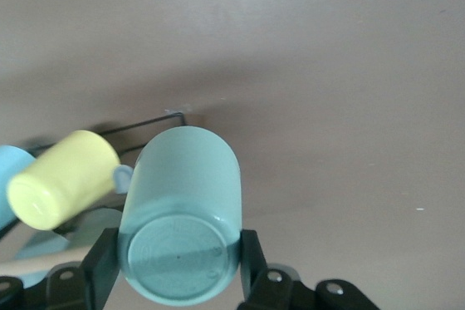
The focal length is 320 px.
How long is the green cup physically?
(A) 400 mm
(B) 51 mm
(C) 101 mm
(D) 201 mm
(C) 101 mm
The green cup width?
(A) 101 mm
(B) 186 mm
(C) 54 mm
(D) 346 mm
(C) 54 mm
